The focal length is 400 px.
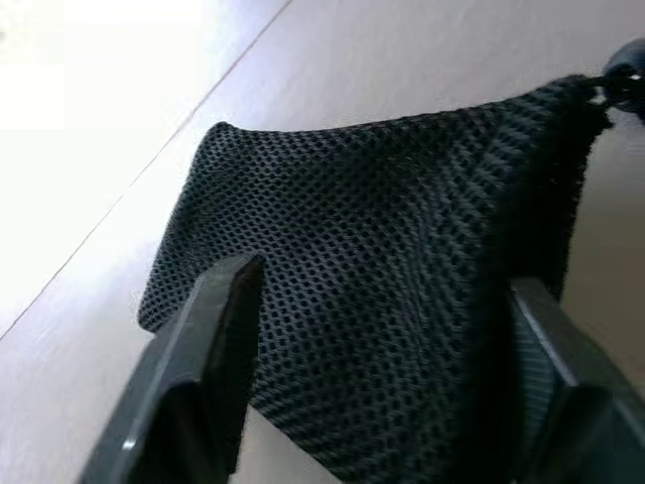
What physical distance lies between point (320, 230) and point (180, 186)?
8.7 centimetres

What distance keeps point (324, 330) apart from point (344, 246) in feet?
0.08

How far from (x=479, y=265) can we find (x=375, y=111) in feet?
0.25

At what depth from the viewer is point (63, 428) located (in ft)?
0.61

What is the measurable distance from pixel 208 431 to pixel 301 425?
47 mm

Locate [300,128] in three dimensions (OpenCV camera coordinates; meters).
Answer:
(-0.008, -0.044, 0.152)

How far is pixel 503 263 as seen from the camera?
0.08 m

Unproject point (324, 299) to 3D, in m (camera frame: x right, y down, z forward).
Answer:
(0.000, 0.016, 0.114)

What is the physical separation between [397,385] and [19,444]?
223 mm

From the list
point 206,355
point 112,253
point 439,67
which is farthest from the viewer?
point 112,253

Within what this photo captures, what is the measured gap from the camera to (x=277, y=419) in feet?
0.36

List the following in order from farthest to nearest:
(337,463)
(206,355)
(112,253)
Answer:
(112,253) > (337,463) > (206,355)

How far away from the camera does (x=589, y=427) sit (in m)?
0.06

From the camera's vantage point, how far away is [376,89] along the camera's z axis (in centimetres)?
14.0

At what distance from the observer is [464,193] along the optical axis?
0.09 meters

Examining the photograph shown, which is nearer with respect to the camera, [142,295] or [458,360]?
[458,360]

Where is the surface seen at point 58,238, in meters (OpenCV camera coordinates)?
(-0.161, -0.003, 0.240)

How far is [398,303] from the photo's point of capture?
10.3 centimetres

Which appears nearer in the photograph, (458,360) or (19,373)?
(458,360)

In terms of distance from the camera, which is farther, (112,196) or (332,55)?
(112,196)

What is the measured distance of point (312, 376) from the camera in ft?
0.35

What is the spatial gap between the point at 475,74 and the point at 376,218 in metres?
0.06

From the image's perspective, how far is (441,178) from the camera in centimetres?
10.1
